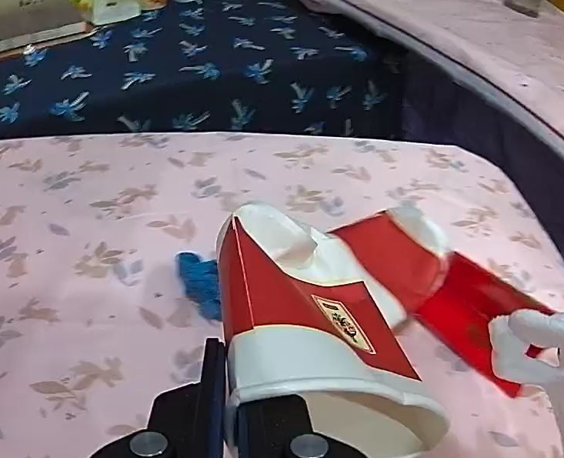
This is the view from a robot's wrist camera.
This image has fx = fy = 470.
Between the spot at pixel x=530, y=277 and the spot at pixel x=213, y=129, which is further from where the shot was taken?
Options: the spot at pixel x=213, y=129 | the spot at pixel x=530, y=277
the spot at pixel x=213, y=129

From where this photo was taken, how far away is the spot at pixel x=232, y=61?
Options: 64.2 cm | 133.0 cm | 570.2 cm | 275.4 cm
64.2 cm

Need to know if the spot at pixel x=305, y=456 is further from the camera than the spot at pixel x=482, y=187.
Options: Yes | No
No

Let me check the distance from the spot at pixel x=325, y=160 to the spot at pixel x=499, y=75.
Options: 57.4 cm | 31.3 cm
31.3 cm

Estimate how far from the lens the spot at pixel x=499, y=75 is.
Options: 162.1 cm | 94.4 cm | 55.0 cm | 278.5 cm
55.0 cm

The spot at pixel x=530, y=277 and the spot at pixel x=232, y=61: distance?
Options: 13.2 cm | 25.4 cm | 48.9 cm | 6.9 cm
48.9 cm

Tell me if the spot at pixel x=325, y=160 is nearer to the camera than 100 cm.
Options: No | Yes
Yes

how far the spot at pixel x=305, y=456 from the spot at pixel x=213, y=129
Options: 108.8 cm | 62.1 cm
62.1 cm

